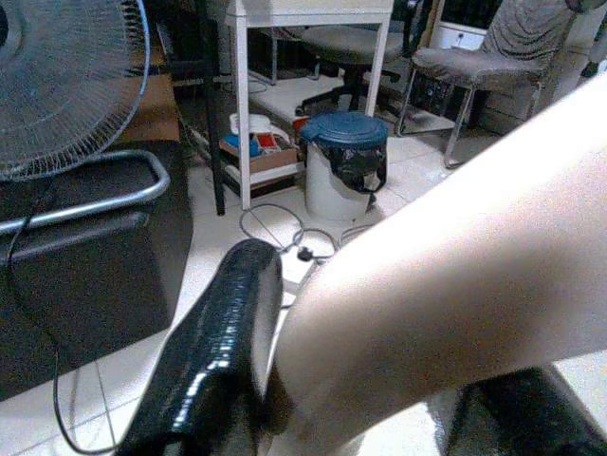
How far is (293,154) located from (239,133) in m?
0.243

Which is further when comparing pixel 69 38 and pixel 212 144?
pixel 212 144

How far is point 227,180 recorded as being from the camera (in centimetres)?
130.9

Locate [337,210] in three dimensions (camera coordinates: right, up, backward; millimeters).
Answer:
(100, 38, -1198)

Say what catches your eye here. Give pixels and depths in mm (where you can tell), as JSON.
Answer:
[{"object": "blue-lidded bin", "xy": [341, 164], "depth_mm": 1081}, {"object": "pale dustpan handle", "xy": [455, 286], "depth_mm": 57}, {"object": "white table", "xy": [313, 19]}]

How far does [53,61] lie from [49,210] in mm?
248

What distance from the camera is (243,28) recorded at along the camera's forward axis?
0.973 m

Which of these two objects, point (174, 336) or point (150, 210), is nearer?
point (174, 336)

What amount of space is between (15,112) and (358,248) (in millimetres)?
707

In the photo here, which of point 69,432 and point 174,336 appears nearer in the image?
point 174,336

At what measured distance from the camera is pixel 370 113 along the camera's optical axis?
137.8cm

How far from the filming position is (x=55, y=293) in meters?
0.661

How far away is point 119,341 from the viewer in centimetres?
79.9

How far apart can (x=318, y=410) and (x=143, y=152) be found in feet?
2.878

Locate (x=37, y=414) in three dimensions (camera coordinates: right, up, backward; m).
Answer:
(-0.491, -0.352, -0.698)

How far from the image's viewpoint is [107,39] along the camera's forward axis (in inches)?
23.75

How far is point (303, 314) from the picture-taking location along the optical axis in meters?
0.067

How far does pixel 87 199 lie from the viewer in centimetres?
70.0
